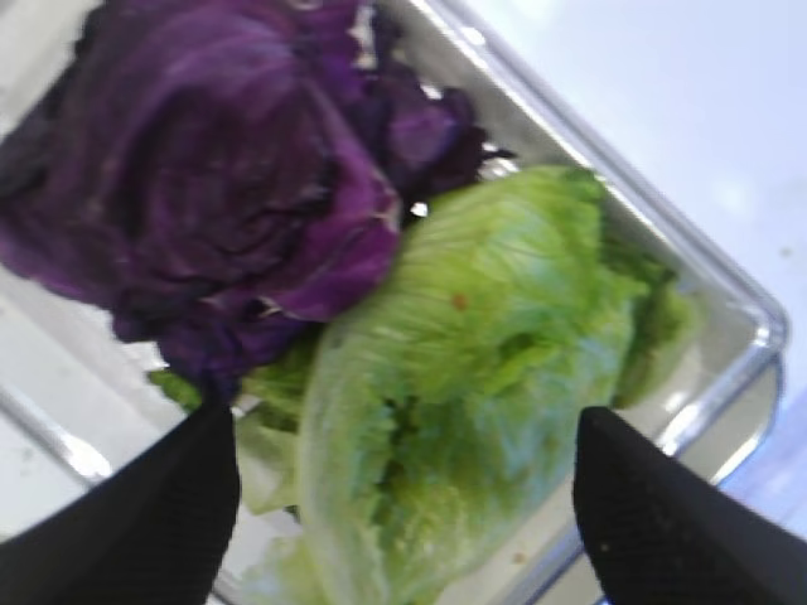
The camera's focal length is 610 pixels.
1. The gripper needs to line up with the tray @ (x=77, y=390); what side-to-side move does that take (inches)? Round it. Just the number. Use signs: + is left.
+4
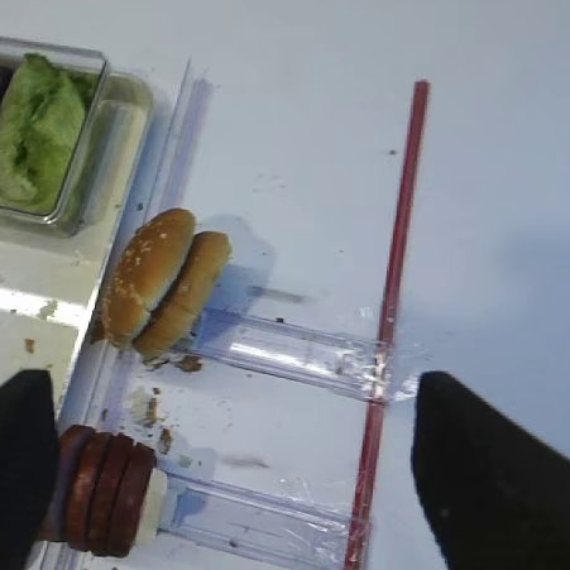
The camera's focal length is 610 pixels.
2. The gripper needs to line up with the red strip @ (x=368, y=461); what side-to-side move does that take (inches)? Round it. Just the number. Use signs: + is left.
-3
